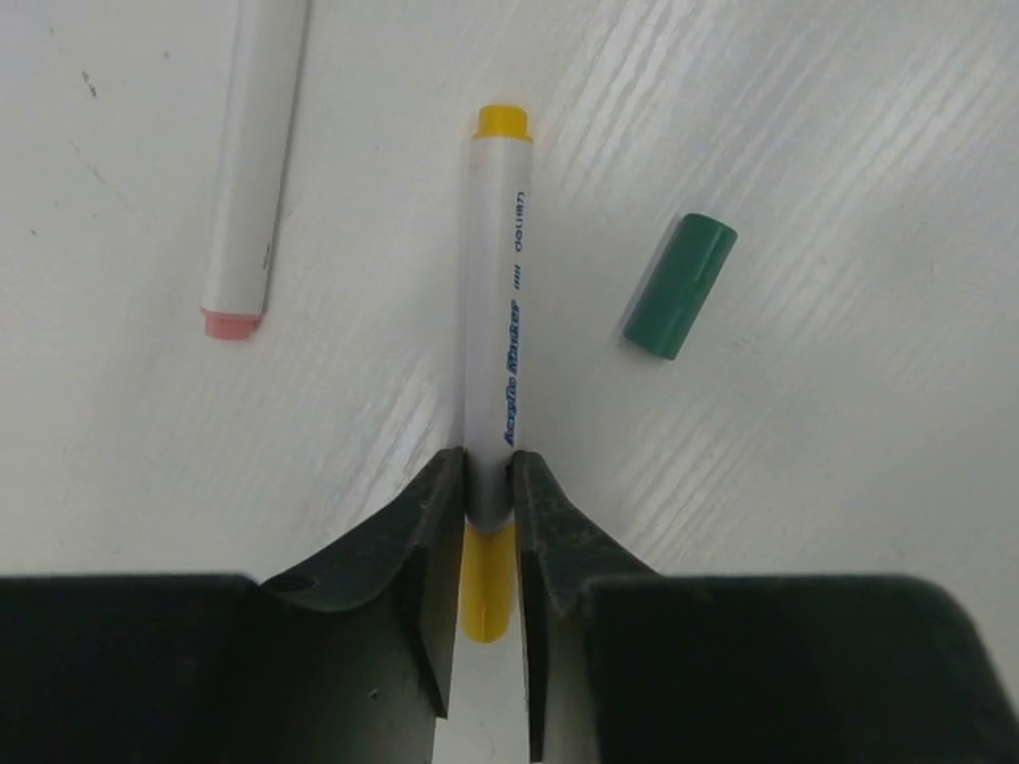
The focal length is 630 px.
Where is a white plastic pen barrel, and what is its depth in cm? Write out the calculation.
Location: (271, 24)
Opposite edges: (218, 163), (283, 172)
Size in pixels = √((283 - 218)² + (172 - 163)²) = 66 px
Real size ≈ 1.4 cm
Depth = focal length × real size / size in pixels = 630 × 1.4 / 66 = 13.4 cm
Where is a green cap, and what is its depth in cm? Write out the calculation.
Location: (680, 282)
Opposite edges: (646, 348), (712, 220)
Size in pixels = √((712 - 646)² + (348 - 220)²) = 144 px
Real size ≈ 2.9 cm
Depth = focal length × real size / size in pixels = 630 × 2.9 / 144 = 12.7 cm
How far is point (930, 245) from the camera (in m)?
0.13
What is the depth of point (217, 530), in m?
0.16
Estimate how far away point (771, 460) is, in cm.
14.5
